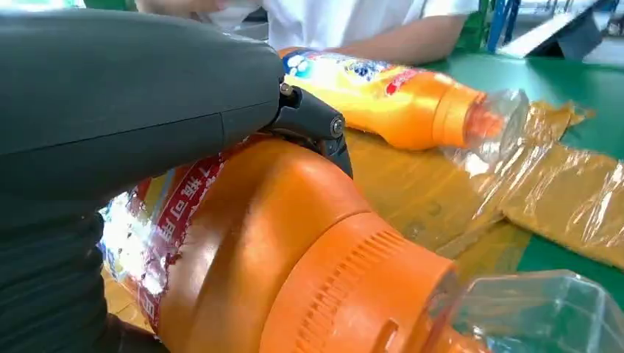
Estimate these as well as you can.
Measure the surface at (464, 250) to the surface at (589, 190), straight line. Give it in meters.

about 0.120 meters

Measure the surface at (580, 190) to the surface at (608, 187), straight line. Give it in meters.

about 0.021 meters

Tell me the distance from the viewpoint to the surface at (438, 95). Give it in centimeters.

about 28.7 centimeters

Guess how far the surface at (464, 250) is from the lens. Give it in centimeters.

about 21.8 centimeters

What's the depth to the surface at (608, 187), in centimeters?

about 24.2 centimeters

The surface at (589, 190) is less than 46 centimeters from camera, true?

yes

